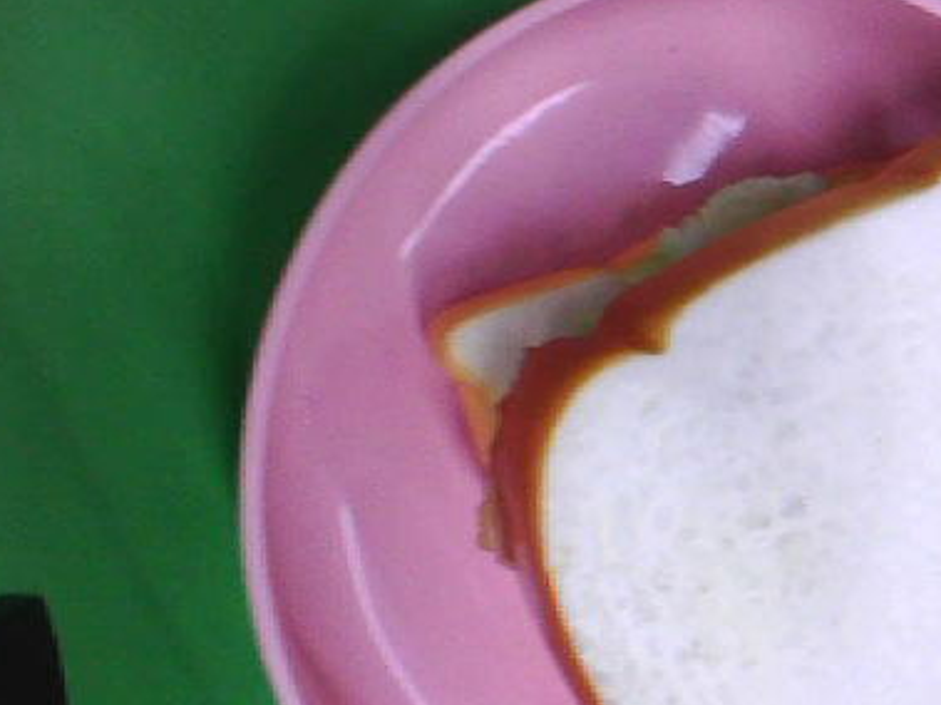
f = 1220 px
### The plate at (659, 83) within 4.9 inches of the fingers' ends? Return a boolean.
false

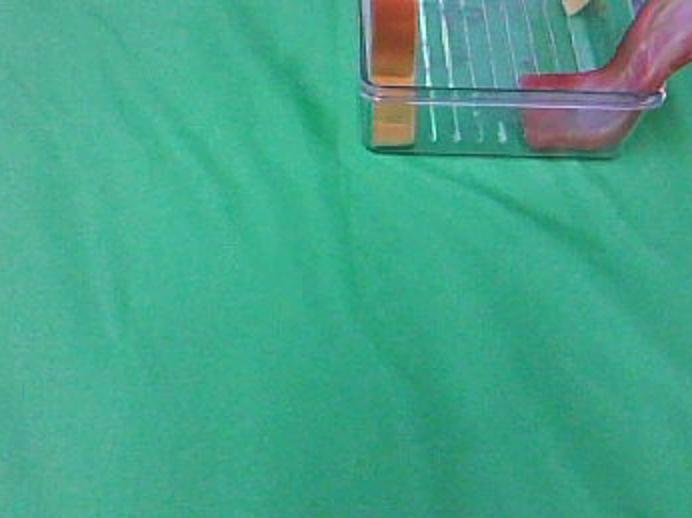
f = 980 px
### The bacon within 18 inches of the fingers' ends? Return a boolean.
true

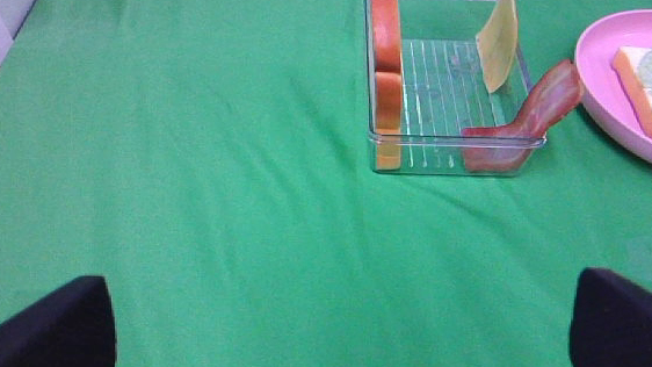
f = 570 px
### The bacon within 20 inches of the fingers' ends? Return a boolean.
true

